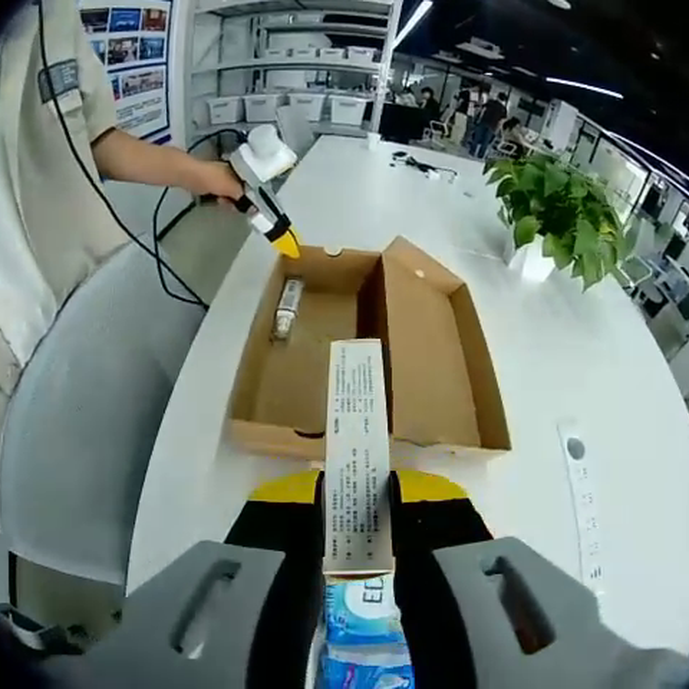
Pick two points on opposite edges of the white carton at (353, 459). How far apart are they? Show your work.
Physical size ≈ 2.6 cm
Edges: (326, 459), (388, 459)
Size in the image = 388 - 326 = 62 px
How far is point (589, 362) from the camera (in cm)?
48.8
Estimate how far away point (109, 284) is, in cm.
28.1
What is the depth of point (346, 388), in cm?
14.9
